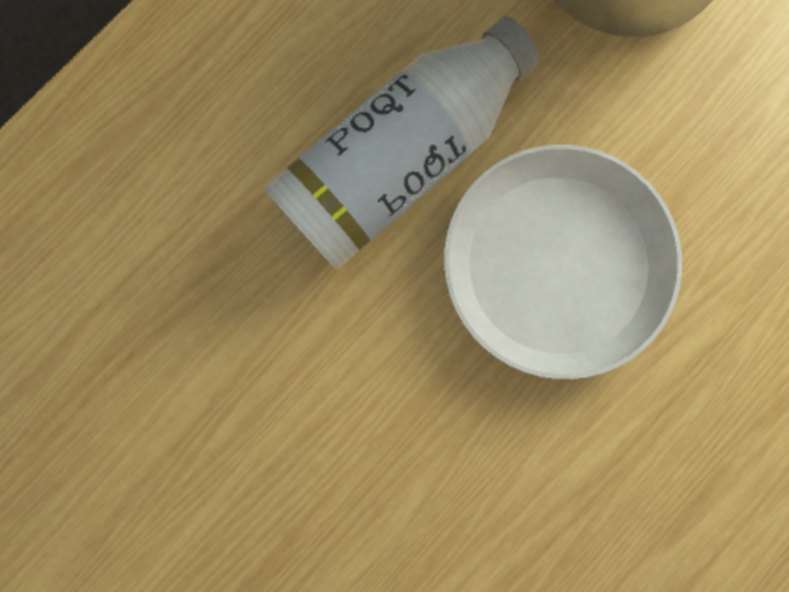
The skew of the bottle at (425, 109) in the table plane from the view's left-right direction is 41 degrees.
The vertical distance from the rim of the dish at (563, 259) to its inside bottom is 15 millimetres.
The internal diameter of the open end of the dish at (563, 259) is 117 millimetres.
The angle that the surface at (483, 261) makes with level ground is 0 degrees.
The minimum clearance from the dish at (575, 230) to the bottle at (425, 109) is 12 millimetres.
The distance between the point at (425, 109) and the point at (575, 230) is 104 millimetres.
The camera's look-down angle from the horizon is 82 degrees.
